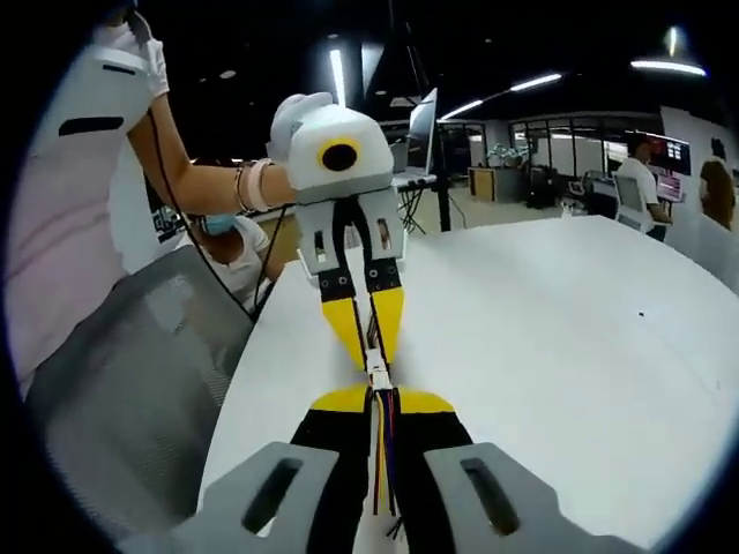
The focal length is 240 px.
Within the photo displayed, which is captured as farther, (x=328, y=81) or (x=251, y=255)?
(x=328, y=81)

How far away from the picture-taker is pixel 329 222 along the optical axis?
17.8 cm

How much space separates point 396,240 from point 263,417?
21.5 centimetres

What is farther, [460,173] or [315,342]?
[460,173]

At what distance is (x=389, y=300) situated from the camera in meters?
0.16

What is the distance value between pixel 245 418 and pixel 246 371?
78 mm

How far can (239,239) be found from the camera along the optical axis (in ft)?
2.25

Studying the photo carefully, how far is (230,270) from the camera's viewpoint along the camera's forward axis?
0.66 m

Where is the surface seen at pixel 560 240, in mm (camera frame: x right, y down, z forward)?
(465, -101, 490)

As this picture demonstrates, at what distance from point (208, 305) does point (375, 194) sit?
0.30 m

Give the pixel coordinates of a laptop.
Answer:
(418, 133)

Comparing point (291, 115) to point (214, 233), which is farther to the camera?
point (214, 233)

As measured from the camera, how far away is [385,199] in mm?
182

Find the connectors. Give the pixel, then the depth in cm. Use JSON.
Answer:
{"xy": [378, 375], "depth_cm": 13.4}

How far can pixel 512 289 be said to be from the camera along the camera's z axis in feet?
1.13

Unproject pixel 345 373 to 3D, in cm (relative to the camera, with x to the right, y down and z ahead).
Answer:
(-3.5, 10.2, 25.1)

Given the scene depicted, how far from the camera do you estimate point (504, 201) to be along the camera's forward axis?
4.34 metres

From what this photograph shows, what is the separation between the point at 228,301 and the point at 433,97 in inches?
25.96

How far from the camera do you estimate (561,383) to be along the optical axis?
6.94 inches
